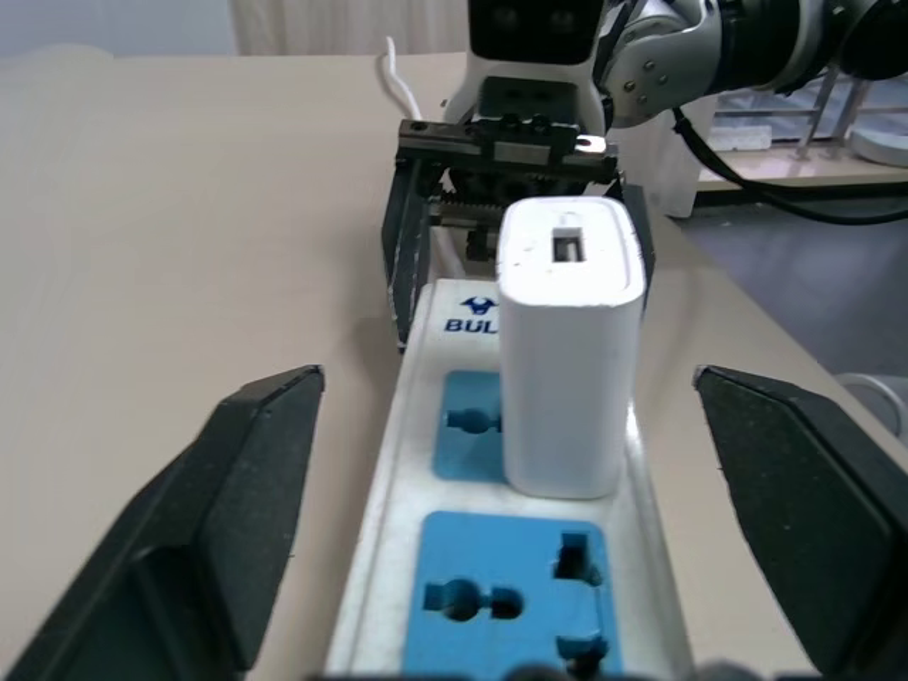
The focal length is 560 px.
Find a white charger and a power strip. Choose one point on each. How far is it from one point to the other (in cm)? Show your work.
White charger: pixel (572, 273), depth ≈ 10.0 cm
Power strip: pixel (440, 602), depth ≈ 10.2 cm
Gap in the image plane ≈ 6.5 cm
Depth gap = 10.2 - 10.0 = 0.2 cm
Straight-line distance = √(gap in the image plane² + depth gap²) = √(6.5² + 0.2²) = 6.5 cm
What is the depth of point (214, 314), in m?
0.22
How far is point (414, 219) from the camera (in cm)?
19.7
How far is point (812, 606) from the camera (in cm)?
7.2
